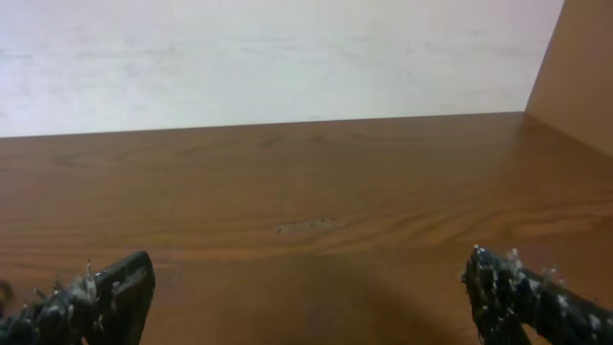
Give me the range from the camera to the wooden side panel seen at [584, 66]. I need it in inches.

20.4 in.

Range to the point at [496, 283] in inches?

3.1 in.

Distance of the point at [448, 57] from camera < 14 in? Answer yes or no.

No.

How far apart, point to point, are the point at [496, 283] and the point at [539, 182] in inches?

17.2 in.

how far the wooden side panel seen at [584, 66] from the point at [205, 142]
I need it in inches.

25.7 in.

How far away from the viewer does the point at [539, 182] sit in inches?

16.6 in.

distance camera the point at [205, 142]
I need it in inches.

21.0 in.

Depth of the point at [202, 227] from the viewer in inches?

14.0 in.

